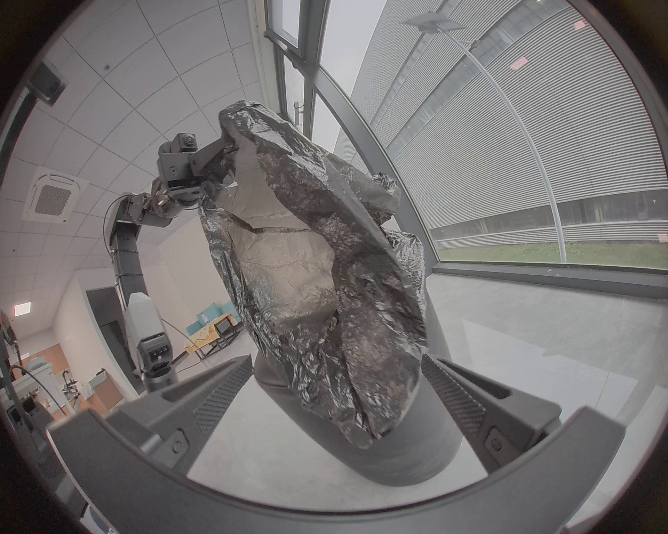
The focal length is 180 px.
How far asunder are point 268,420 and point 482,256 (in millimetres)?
1368

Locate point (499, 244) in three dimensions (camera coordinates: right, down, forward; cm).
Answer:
(82.0, -11.2, 69.3)

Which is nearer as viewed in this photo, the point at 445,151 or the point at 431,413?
the point at 431,413

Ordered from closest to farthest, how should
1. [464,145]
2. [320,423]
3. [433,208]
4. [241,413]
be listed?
[320,423] < [464,145] < [241,413] < [433,208]

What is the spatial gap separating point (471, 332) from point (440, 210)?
0.726 meters

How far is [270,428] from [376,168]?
159.0cm

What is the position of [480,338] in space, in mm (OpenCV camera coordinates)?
(534, 260, 519)

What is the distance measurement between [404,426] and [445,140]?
1.055m

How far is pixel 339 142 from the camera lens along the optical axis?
1547 millimetres

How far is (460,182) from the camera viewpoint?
28.87 inches

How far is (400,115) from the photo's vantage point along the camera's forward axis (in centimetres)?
80.5

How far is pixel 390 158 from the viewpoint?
1110 millimetres

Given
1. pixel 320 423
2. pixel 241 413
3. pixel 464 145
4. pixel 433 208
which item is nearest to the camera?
pixel 320 423

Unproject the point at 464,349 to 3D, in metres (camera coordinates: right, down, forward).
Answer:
(0.468, 0.294, 0.522)

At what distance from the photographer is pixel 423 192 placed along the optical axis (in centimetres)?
101.4

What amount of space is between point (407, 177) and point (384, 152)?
260 millimetres

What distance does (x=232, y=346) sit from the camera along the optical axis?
83.70 inches

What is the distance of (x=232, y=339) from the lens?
250.3 cm

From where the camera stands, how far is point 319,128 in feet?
5.667

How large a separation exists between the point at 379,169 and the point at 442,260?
780mm

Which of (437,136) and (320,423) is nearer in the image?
(320,423)

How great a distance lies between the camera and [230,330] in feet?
9.000

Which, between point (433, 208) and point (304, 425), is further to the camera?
point (433, 208)
